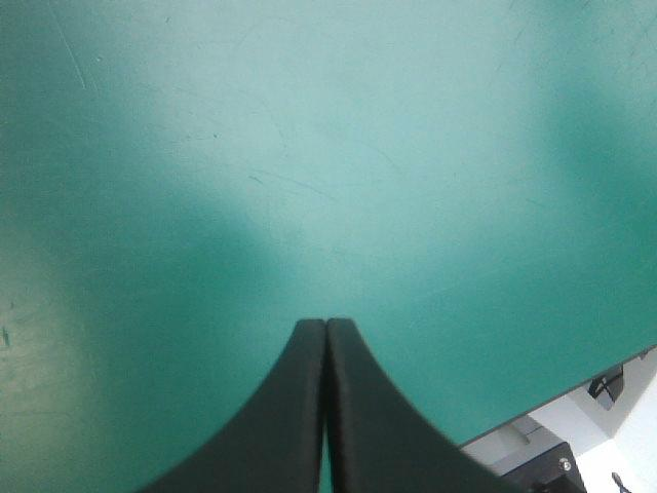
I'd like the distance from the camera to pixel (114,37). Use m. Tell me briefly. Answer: The range from the camera to pixel (114,37) is 0.265 meters.
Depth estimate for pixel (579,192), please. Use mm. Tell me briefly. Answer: Looking through the camera, pixel (579,192) is about 322 millimeters away.
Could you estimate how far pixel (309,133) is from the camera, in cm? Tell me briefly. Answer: Pixel (309,133) lies at roughly 28.7 centimeters from the camera.
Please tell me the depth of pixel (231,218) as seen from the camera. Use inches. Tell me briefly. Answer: The z-distance from the camera to pixel (231,218) is 11.0 inches.
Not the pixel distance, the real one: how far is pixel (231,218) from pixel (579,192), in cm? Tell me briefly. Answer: Measured in 3D, the distance from pixel (231,218) to pixel (579,192) is 21.6 centimeters.
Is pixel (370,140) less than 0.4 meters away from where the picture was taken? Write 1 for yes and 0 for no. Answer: 1
